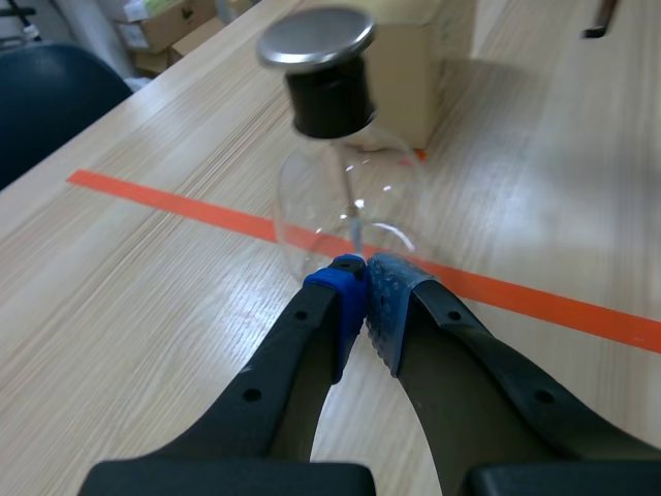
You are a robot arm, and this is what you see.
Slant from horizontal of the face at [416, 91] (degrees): 88°
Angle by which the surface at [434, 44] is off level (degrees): 89°
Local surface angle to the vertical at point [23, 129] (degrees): 33°
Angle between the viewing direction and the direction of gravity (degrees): 42°
